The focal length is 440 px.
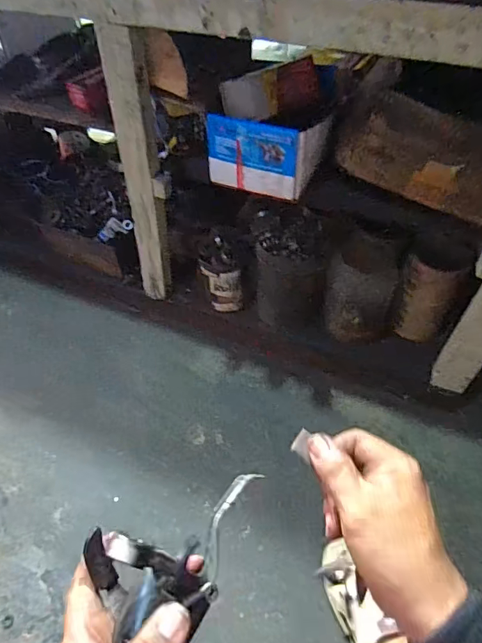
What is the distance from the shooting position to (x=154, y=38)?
720mm

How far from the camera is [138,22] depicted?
67.1cm

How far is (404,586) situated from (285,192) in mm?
673

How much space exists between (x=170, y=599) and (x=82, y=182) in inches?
45.19

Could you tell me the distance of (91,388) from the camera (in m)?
1.087

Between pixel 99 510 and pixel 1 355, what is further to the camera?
pixel 1 355

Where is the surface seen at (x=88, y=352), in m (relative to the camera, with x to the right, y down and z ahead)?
(-0.407, 0.081, 1.172)

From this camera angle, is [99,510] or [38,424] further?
[38,424]

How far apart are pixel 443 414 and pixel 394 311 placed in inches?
9.60

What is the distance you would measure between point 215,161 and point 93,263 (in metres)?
0.522

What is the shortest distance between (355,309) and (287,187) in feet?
1.172

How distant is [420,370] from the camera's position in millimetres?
1026

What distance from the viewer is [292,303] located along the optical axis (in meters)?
1.075

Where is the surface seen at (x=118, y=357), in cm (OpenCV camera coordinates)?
(-31.9, 9.1, 114.8)

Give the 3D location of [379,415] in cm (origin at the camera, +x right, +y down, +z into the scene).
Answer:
(31.8, 21.4, 105.2)

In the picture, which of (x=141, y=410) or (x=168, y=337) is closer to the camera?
(x=141, y=410)

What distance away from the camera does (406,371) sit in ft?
3.404

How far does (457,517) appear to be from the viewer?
0.925m

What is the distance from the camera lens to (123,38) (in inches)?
27.17

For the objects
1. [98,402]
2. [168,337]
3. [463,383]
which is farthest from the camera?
[168,337]

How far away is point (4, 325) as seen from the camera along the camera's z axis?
1227mm

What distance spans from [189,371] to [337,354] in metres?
0.361

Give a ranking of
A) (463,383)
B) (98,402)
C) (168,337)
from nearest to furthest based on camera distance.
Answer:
(463,383)
(98,402)
(168,337)
